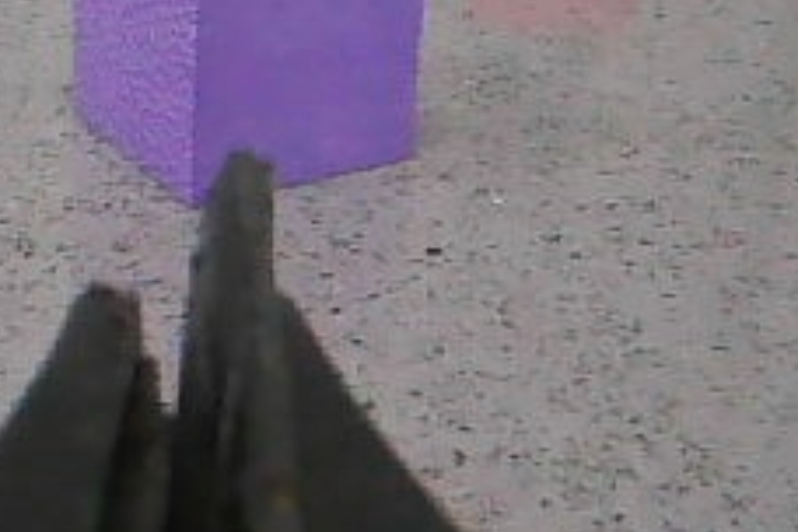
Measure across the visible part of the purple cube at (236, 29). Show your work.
Real span ≈ 8.2 cm
Edges: (75, 29), (421, 29)
Span in pixels = 421 − 75 = 346 px
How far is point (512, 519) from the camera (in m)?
0.27
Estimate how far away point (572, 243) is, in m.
0.36
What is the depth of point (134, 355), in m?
0.11
